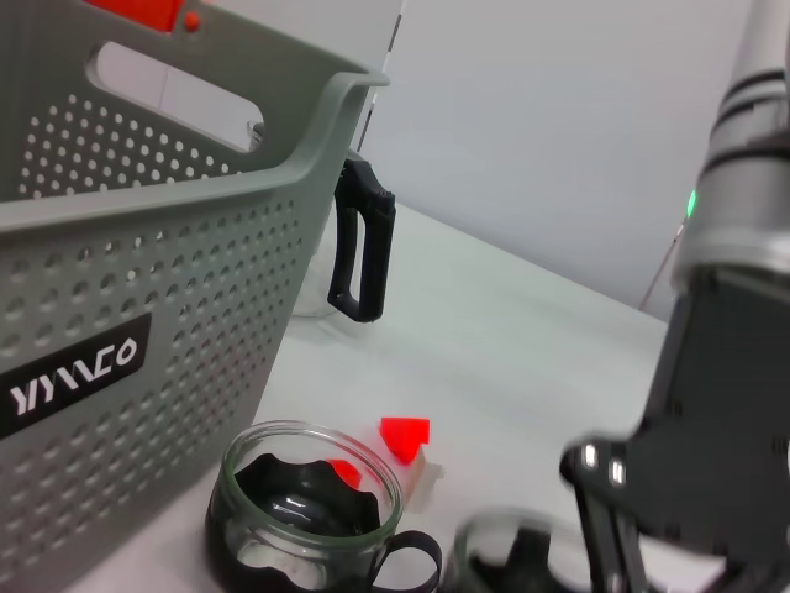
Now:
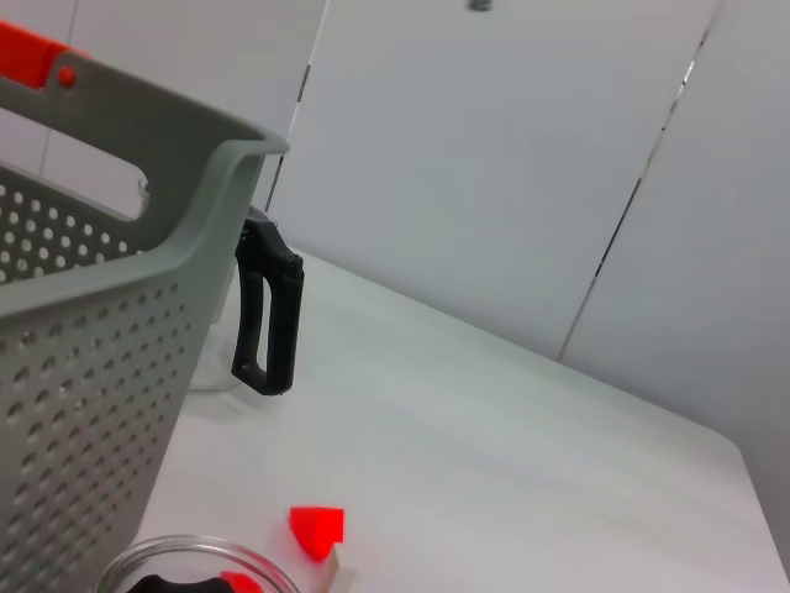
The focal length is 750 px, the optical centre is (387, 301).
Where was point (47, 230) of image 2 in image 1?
[174, 161]
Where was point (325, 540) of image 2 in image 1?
[412, 444]
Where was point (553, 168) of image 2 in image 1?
[643, 115]
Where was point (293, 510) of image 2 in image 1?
[384, 420]
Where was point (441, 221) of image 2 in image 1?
[526, 170]
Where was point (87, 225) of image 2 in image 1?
[208, 157]
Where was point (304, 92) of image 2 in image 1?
[394, 42]
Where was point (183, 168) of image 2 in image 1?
[294, 103]
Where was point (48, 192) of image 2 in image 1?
[174, 126]
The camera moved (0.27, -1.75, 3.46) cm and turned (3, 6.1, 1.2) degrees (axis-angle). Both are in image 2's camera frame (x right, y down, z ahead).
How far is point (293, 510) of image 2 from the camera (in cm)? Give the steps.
In image 1: (384, 420)
Lens distortion: small
Corrected for the turn = (384, 420) rotated by (-3, -6.1, -1.2) degrees = (306, 462)
Shift in y = 462 − 510 = -48 px
Pixels from centre = 462 − 301 = 161 px
Depth = (focal length × move down − pixels from centre × move ahead) ÷ shift = (750 × (-1.75) − 161 × 3.46) ÷ (-48) = (-1312.5 − 557.06) ÷ (-48) = -1869.56 ÷ (-48) = 38.9 cm
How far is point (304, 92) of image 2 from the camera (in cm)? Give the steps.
In image 1: (394, 42)
Lens distortion: small
Corrected for the turn = (394, 42) rotated by (-3, -6.1, -1.2) degrees = (309, 85)
Shift in y = 85 − 92 = -7 px, too small to triangulate
Depth ≈ 87.7 cm
